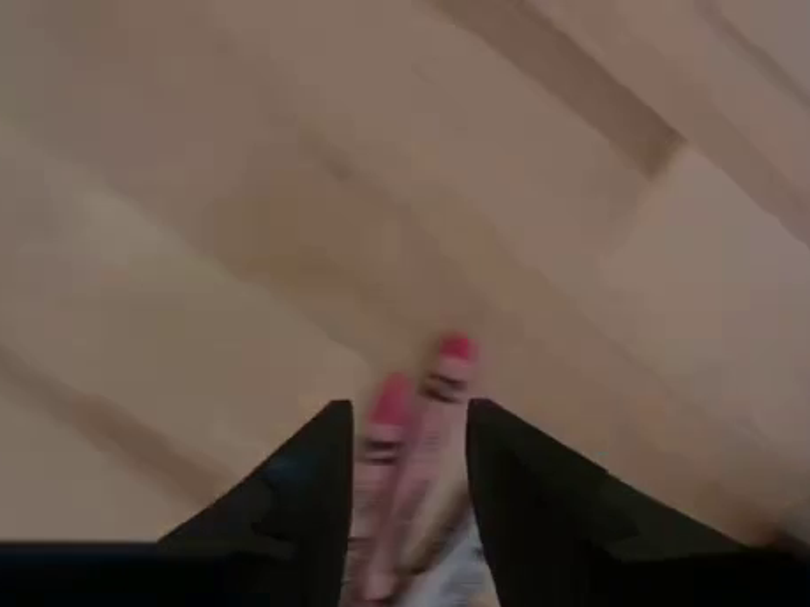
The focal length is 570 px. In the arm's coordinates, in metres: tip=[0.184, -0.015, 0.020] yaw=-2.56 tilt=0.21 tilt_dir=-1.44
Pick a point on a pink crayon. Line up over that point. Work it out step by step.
Pink crayon: at (443, 394)
Spot straight below the gripper: (390, 373)
Offset right in the image ≈ 0.014 m
Offset up in the image ≈ -0.007 m
Image right, in the arm's axes = (cos(yaw), sin(yaw)) = (cos(-2.56), sin(-2.56)) = (-0.836, -0.549)
Image up, in the arm's axes = (-sin(yaw), cos(yaw)) = (0.549, -0.836)
Move = offset right × image right + offset up × image up = 0.014 × (-0.836, -0.549) + (-0.007) × (0.549, -0.836) = (-0.016, -0.002) m
Goal = tip + move = (0.184, -0.015) + (-0.016, -0.002) = (0.168, -0.017) m
Distance to move = √((-0.016)² + (-0.002)²) = 0.016 m
Lined up to begin with (within 0.02 m)? 0.016 < 0.02, so yes
